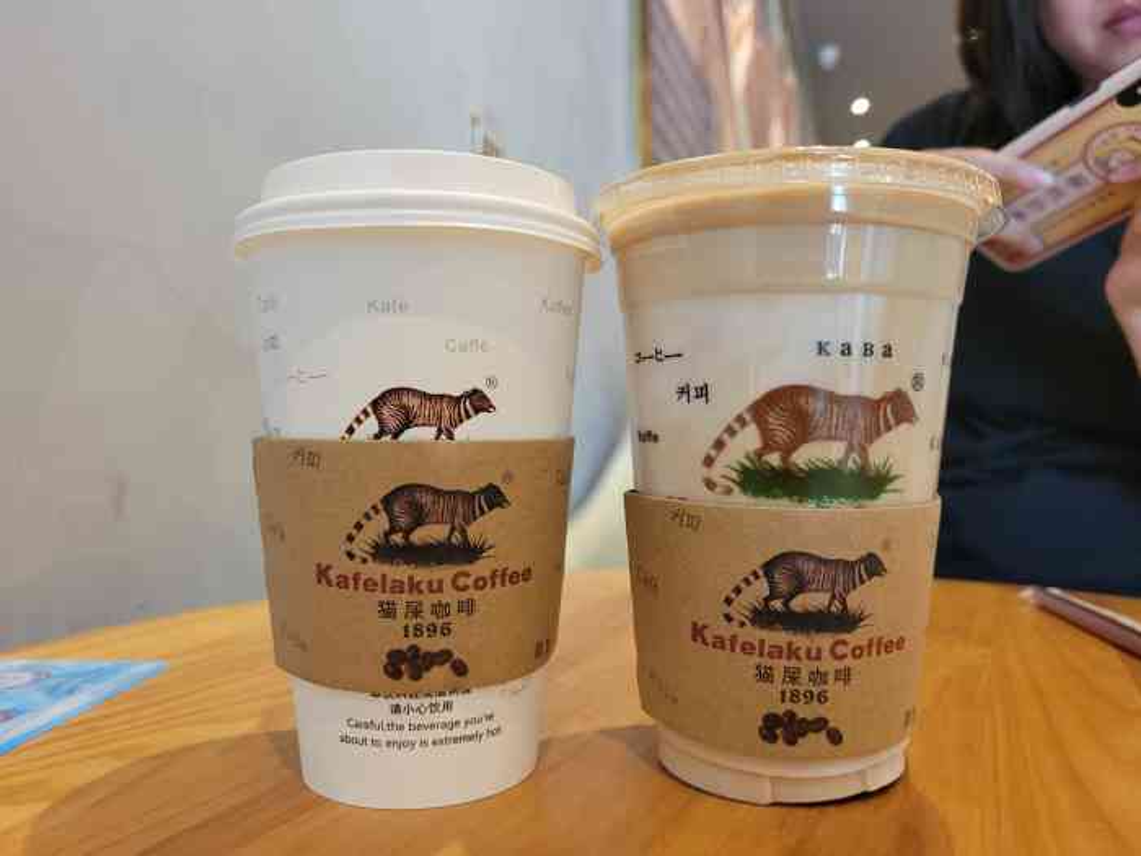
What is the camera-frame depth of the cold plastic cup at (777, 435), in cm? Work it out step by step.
Opposite edges: (798, 147), (798, 805)
Physical span parallel to the image plane ≈ 18.1 cm
Apparent span = 805 − 147 = 658 px
Focal length ≈ 860 px
Distance = focal length × physical span / apparent span = 860 × 18.1 / 658 = 23.7 cm
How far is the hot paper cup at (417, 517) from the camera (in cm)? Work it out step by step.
Opposite edges: (417, 149), (417, 807)
Physical span parallel to the image plane ≈ 17.6 cm
Apparent span = 807 − 149 = 658 px
Distance = focal length × physical span / apparent span = 860 × 17.6 / 658 = 23.0 cm
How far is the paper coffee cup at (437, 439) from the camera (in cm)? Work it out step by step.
Opposite edges: (417, 149), (417, 807)
Physical span parallel to the image plane ≈ 17.6 cm
Apparent span = 807 − 149 = 658 px
Distance = focal length × physical span / apparent span = 860 × 17.6 / 658 = 23.0 cm
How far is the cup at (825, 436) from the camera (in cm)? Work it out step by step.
Opposite edges: (797, 148), (797, 803)
Physical span parallel to the image plane ≈ 18.1 cm
Apparent span = 803 − 148 = 655 px
Distance = focal length × physical span / apparent span = 860 × 18.1 / 655 = 23.8 cm
